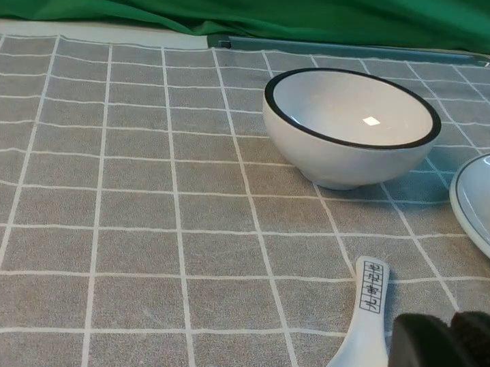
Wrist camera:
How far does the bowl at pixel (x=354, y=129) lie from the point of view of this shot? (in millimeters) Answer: 426 mm
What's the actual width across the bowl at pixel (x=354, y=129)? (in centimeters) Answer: 10.7 cm
